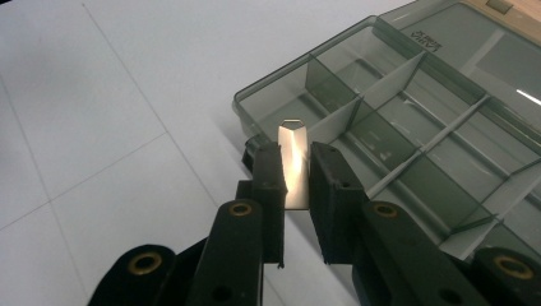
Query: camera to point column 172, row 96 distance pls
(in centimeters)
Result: ~23.0 centimeters
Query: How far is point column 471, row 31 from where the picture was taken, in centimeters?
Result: ~25.3 centimeters
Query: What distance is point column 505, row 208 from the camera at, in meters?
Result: ~0.140 meters
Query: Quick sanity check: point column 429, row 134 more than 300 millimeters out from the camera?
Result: nope
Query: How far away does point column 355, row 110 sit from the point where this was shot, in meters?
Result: ~0.181 meters
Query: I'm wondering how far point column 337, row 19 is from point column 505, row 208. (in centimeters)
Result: ~20.8 centimeters
